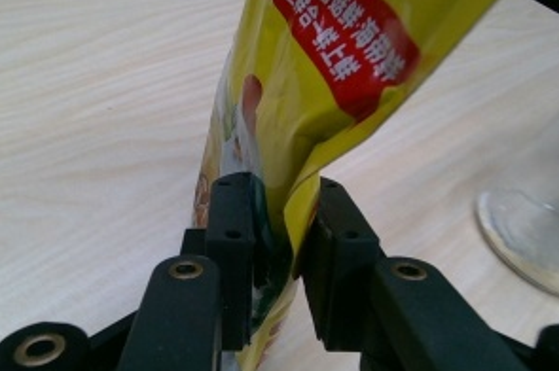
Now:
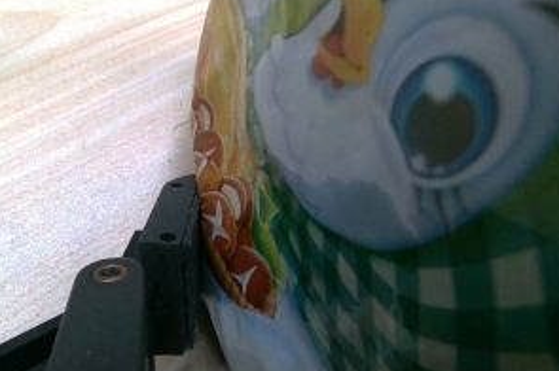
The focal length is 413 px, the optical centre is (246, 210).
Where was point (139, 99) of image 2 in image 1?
hidden
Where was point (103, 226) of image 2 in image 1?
hidden
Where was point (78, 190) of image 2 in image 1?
hidden
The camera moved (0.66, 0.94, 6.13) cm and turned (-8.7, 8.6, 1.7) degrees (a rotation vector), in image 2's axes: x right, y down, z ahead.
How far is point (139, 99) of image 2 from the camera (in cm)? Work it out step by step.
In image 1: hidden, so can't triangulate
Depth by eye ≈ 13.5 cm
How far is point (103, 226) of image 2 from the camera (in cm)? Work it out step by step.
In image 1: hidden, so can't triangulate
Depth by eye ≈ 11.0 cm
